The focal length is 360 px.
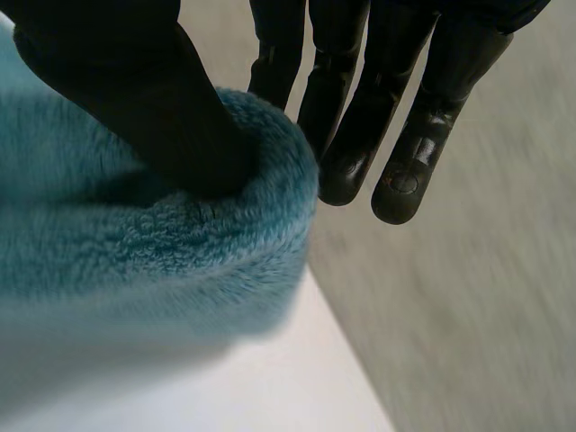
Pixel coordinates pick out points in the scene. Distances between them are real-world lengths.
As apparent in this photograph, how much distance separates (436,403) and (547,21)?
0.610 m

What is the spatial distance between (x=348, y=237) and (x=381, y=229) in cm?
5.7

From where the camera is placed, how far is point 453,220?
22.15 inches

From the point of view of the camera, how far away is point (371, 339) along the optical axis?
0.613m

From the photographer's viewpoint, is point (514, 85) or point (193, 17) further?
point (193, 17)

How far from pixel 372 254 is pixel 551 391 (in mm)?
323

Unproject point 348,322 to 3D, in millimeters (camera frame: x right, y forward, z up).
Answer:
(113, 627, -194)

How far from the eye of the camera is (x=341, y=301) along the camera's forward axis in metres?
0.631

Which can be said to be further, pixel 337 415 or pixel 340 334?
pixel 340 334

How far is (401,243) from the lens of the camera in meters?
0.592

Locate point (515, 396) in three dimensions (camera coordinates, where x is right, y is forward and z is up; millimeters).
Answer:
(351, 536, -280)

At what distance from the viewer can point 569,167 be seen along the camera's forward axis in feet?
1.656

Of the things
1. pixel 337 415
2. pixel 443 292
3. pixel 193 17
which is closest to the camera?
pixel 337 415

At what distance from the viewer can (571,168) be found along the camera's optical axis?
1.654ft

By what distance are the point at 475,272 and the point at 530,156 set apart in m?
0.192

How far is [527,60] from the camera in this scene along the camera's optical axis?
52.0 centimetres

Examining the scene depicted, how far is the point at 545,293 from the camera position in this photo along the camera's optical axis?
1.699 ft

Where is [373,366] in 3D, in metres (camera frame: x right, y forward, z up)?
(0.153, 0.613, -0.267)

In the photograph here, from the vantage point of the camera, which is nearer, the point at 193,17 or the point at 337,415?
the point at 337,415

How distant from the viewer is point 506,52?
20.88 inches

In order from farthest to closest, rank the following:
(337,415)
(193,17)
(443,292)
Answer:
(193,17) > (443,292) > (337,415)

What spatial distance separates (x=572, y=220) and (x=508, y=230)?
81mm

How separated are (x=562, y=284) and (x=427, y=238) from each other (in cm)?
19.4
